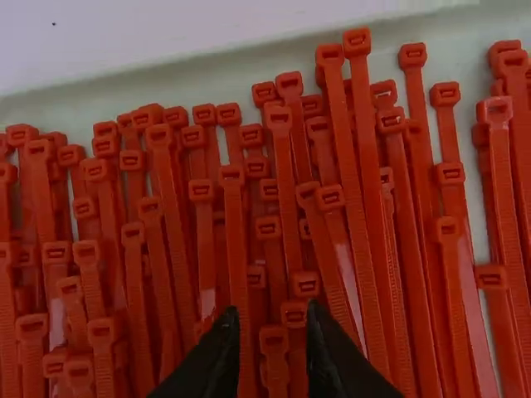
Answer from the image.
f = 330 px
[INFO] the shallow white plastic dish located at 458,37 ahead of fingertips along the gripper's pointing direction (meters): 0.068
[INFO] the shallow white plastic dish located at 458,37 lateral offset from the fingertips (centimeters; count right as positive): 7.1
